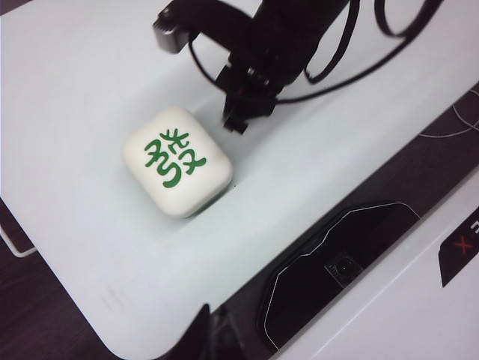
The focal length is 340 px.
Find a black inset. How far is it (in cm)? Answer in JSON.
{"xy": [337, 278], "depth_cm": 91.0}
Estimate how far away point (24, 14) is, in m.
0.456
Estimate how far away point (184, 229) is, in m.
0.393
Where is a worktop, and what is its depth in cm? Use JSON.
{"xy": [90, 75], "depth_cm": 43.7}
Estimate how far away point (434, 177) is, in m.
1.088
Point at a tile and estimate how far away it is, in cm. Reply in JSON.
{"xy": [177, 160], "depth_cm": 35.3}
